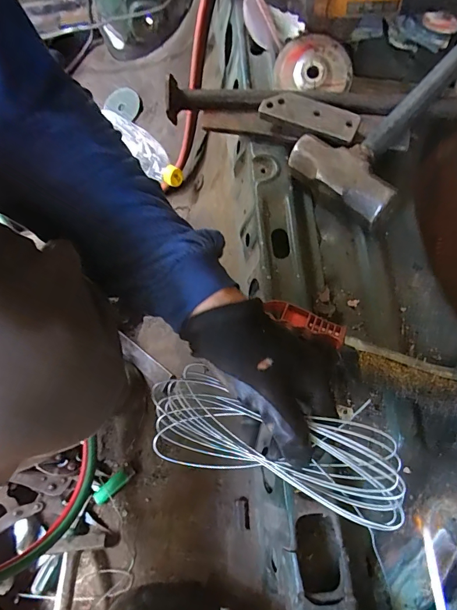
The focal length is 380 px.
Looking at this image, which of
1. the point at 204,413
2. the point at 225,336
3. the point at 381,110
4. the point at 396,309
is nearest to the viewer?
the point at 225,336

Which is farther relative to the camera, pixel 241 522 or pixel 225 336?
pixel 241 522

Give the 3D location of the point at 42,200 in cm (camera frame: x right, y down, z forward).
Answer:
(-13.5, -7.3, 31.0)

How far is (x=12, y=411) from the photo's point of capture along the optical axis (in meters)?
0.213

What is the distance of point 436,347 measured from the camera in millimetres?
385

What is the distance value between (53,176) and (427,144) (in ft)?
1.766

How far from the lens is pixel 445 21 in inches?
20.11

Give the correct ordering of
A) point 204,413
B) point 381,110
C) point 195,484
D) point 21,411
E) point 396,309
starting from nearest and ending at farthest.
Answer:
1. point 21,411
2. point 204,413
3. point 396,309
4. point 381,110
5. point 195,484

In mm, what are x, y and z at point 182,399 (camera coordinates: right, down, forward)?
(-39, 86, 333)

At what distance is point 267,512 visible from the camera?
39.1 centimetres

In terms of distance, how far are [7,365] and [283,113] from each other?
402 millimetres

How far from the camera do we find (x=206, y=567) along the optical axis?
0.489 m

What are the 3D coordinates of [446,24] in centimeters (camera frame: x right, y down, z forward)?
(28.1, -35.1, 51.5)

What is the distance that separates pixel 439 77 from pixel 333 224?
20.6cm

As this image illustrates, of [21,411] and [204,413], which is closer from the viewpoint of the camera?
[21,411]

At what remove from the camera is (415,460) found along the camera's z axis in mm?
346

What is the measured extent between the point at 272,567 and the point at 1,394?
33.1cm

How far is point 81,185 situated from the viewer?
30.5 cm

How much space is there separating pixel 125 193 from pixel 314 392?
21.0 centimetres

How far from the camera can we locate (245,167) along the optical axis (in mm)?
528

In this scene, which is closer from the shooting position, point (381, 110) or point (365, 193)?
point (365, 193)

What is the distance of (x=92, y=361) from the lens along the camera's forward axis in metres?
0.253

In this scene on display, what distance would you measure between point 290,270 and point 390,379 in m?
0.163
